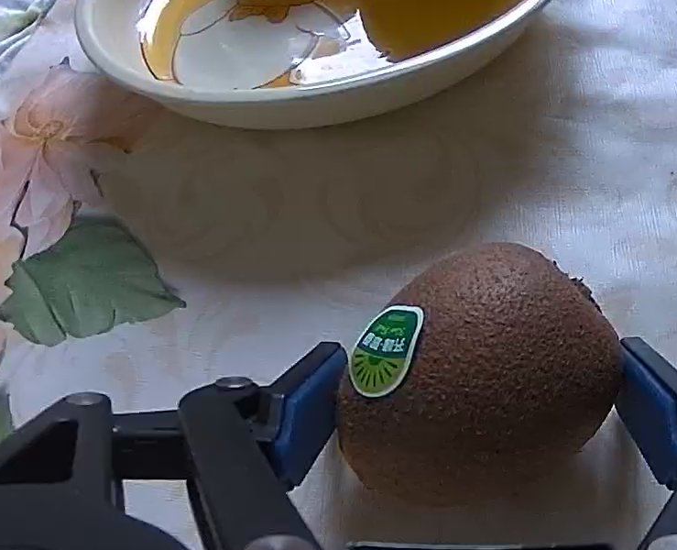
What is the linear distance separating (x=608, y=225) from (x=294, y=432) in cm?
11.6

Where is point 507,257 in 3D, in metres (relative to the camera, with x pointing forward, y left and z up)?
(0.129, -0.033, 0.003)

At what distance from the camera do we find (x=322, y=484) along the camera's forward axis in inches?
6.23

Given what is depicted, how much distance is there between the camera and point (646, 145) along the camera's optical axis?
0.631 feet

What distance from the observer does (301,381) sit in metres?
0.12

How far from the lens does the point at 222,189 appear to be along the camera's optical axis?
8.44 inches

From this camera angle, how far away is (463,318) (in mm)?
122

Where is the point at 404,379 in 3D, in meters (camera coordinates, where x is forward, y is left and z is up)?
(0.122, -0.011, -0.019)

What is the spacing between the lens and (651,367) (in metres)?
0.11

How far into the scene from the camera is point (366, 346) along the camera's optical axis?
12.9cm

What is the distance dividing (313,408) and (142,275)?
0.330ft

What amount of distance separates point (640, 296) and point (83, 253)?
0.17m

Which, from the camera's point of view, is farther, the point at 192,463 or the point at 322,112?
the point at 322,112

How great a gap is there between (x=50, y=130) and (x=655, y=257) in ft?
0.72

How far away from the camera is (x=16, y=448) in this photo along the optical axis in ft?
0.29

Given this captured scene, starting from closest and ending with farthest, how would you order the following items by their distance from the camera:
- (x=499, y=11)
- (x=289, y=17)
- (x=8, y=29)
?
(x=499, y=11), (x=289, y=17), (x=8, y=29)

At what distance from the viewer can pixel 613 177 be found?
0.19 metres

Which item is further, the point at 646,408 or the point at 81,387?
the point at 81,387

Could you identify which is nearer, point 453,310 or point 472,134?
point 453,310

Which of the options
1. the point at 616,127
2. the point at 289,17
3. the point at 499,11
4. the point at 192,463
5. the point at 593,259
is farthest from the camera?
the point at 289,17

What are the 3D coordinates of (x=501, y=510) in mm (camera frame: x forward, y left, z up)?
(146, -35, -54)

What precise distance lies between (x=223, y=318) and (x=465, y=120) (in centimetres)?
9.7

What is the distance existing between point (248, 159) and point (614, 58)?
13.0cm
